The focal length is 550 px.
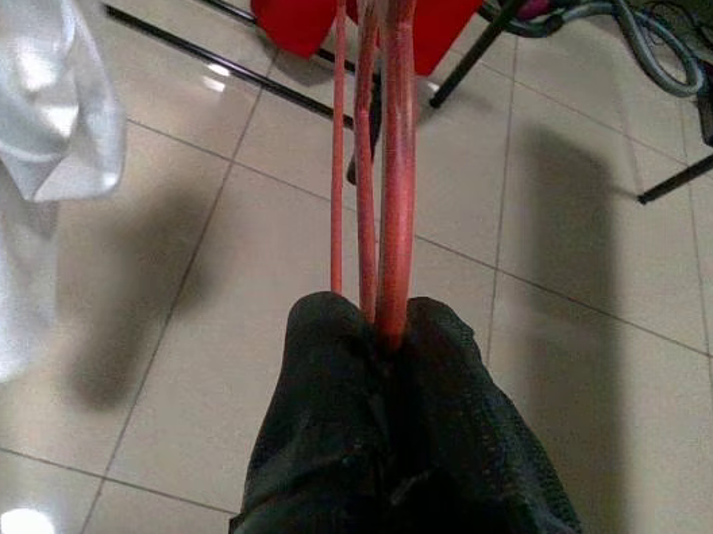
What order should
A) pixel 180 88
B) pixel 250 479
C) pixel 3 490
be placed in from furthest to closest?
pixel 180 88 → pixel 3 490 → pixel 250 479

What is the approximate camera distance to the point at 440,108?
1.159 meters

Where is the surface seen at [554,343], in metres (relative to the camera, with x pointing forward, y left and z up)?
(1.003, -0.359, -0.139)

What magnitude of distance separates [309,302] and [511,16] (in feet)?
3.158

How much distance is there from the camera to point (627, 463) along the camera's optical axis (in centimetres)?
95.8

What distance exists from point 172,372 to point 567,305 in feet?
2.400

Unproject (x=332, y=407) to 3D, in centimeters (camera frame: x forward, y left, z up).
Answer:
(6.3, 0.3, -1.6)

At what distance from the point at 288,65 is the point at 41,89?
0.838 m

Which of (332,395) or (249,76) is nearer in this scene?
(332,395)

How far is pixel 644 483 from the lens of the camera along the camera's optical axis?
0.956 meters

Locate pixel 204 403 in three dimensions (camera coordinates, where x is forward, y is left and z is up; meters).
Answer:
(0.757, 0.217, -0.195)

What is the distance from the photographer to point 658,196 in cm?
122.4

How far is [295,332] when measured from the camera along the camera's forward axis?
8.0 cm

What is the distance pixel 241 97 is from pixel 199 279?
36.3 centimetres

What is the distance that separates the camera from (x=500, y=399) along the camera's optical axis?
0.226 feet

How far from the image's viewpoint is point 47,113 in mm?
270

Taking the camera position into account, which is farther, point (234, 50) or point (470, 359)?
point (234, 50)

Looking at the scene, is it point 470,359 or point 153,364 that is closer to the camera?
point 470,359

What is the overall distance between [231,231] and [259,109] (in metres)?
0.256

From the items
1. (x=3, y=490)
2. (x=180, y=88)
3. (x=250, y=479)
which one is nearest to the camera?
(x=250, y=479)

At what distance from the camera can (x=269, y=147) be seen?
0.953 m

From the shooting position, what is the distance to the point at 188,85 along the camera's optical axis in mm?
944

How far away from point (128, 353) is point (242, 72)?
1.807ft
